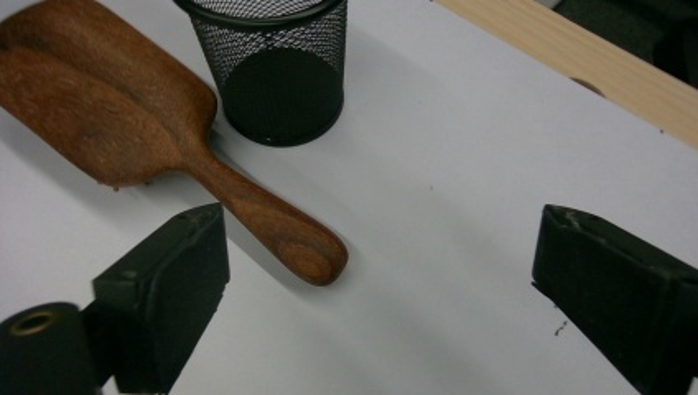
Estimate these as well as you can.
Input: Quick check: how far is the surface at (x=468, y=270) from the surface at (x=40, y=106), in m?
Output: 0.248
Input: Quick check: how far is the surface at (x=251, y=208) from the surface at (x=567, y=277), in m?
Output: 0.146
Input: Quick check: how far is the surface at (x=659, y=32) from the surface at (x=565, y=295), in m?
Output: 1.732
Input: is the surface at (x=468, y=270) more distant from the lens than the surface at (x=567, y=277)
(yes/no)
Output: Yes.
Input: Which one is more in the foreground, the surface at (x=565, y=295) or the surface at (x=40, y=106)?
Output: surface at (x=565, y=295)
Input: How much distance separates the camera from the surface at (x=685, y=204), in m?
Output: 0.232
